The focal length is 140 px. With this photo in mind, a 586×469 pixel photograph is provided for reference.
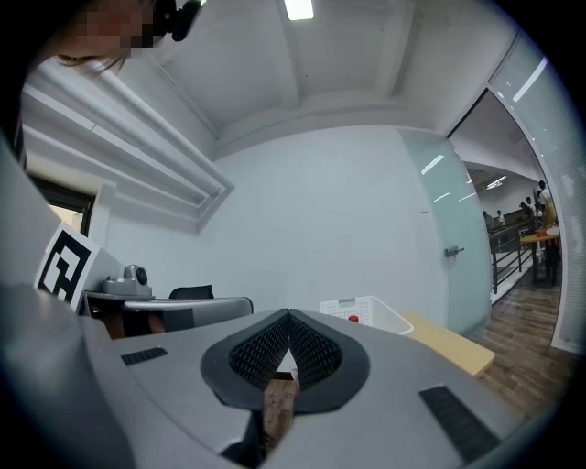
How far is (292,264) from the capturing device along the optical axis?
3.717 ft

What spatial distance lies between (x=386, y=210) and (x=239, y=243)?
134.4 cm

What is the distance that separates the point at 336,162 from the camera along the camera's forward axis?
1167 millimetres

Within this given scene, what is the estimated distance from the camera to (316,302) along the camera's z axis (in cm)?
106.1

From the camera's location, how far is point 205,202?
4.511 feet

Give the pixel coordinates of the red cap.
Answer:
[353,319]

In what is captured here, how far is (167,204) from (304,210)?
4.258 ft

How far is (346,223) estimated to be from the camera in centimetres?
109.4

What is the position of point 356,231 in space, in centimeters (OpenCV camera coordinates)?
(52.9, -6.7, 107.2)

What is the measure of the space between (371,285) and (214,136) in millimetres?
2621

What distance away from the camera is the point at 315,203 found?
3.795 feet

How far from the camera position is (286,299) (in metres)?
1.11

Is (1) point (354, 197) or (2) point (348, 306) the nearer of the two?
(2) point (348, 306)

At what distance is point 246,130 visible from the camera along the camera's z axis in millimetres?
1544

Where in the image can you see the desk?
(450,344)

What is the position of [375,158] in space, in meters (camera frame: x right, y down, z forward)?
(0.805, -0.772, 1.104)

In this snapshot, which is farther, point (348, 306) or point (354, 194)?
point (354, 194)

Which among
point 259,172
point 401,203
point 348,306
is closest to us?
point 348,306

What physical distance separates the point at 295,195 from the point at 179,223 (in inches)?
46.26
